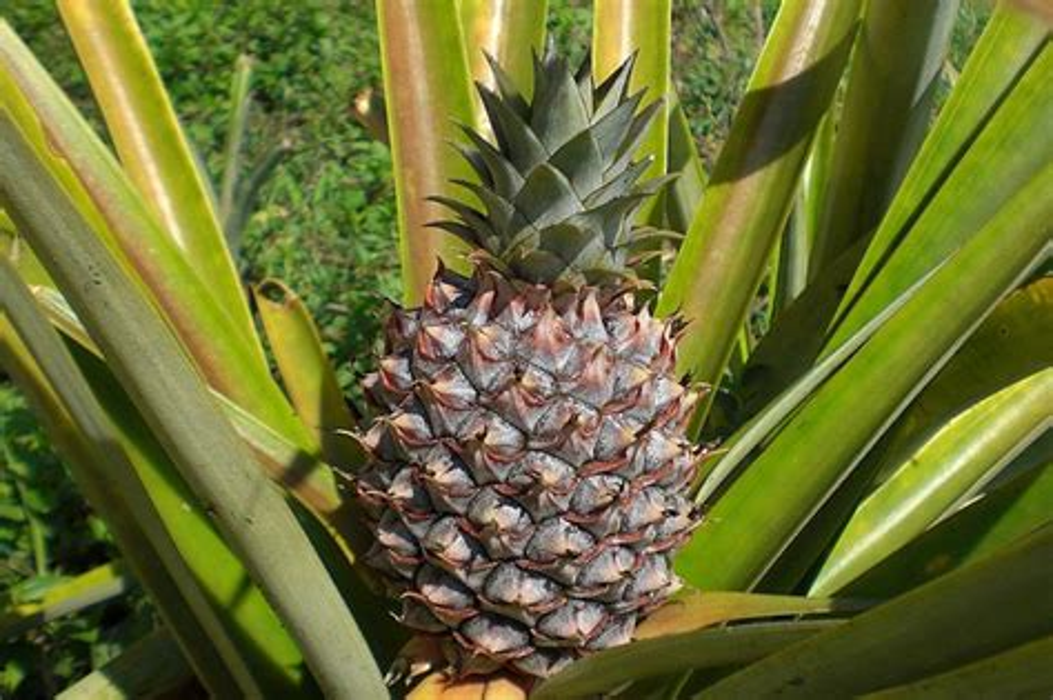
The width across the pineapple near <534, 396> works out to 5.4 inches.
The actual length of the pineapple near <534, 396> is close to 10.2 inches.
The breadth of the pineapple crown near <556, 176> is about 3.9 inches.
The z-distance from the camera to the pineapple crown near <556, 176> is 34.4 inches.
